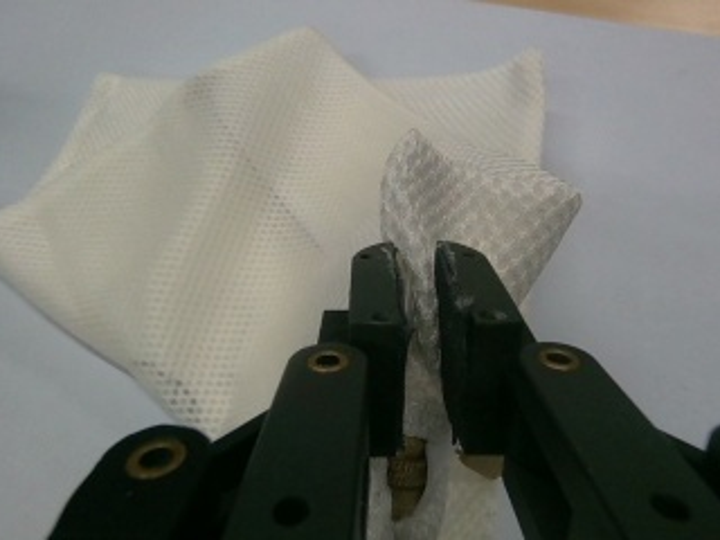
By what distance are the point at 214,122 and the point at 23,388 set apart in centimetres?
17.1

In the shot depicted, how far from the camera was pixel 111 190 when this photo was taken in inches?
11.52

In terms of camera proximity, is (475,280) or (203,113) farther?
(203,113)

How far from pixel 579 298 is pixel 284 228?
14.7 cm

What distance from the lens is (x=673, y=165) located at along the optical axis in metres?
0.23

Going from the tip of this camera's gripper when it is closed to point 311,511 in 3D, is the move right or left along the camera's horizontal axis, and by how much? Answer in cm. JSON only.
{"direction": "left", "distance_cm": 2.0}

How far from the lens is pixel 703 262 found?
20.5 centimetres

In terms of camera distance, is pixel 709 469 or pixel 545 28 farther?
pixel 545 28

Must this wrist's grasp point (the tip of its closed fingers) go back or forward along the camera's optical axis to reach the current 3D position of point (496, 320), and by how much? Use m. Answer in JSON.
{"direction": "back", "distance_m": 0.033}

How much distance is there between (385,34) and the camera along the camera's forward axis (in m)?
0.33

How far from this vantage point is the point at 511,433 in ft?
0.26

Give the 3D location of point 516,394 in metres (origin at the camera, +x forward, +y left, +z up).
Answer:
(0.074, -0.024, -0.019)

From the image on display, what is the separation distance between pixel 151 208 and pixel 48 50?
0.858ft

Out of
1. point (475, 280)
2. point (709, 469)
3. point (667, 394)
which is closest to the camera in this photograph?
point (709, 469)

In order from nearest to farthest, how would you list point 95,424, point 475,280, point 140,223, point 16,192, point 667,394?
point 475,280 < point 667,394 < point 95,424 < point 140,223 < point 16,192

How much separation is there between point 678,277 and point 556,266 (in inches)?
1.99

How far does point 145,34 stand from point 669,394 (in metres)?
0.44

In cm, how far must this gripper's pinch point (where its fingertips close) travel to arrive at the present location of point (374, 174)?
16.4

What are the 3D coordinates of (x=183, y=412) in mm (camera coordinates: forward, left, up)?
(219, 77, -63)

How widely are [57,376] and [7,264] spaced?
0.09 metres

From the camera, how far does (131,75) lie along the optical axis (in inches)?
14.87

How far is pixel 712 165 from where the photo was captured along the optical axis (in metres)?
0.23

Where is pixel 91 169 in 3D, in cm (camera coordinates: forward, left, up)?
(30.2, 16.1, 6.0)

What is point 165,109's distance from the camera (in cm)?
30.7

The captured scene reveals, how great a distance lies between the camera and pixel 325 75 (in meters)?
0.30

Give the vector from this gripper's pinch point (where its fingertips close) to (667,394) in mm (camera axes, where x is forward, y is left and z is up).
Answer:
(72, -105, -42)

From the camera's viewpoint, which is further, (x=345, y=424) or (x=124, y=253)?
(x=124, y=253)
